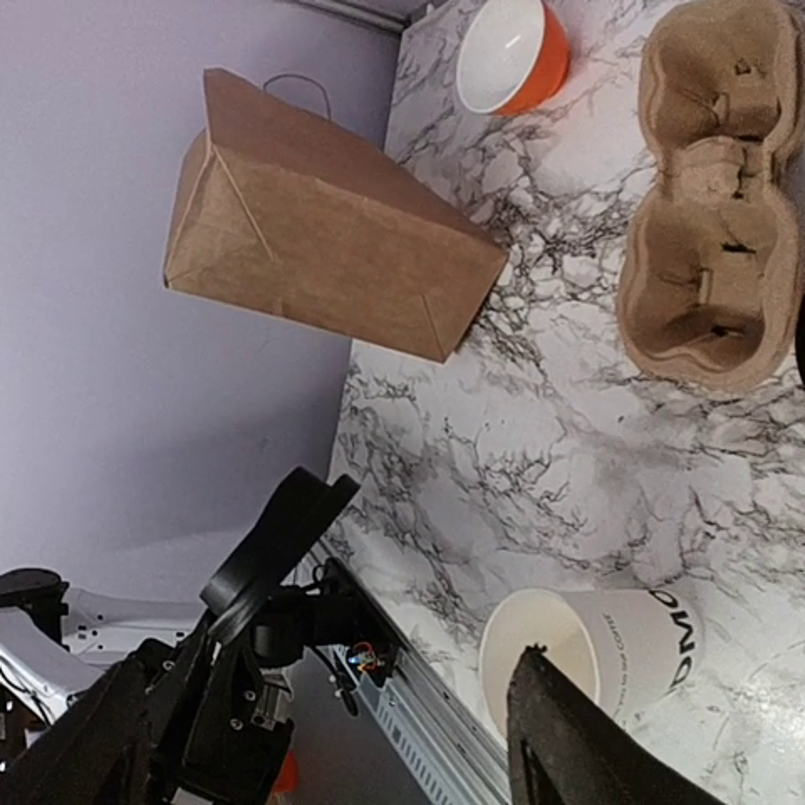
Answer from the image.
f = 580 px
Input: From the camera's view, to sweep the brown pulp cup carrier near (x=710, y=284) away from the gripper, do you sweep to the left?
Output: no
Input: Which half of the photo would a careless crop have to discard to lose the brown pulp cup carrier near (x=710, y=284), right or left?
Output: right
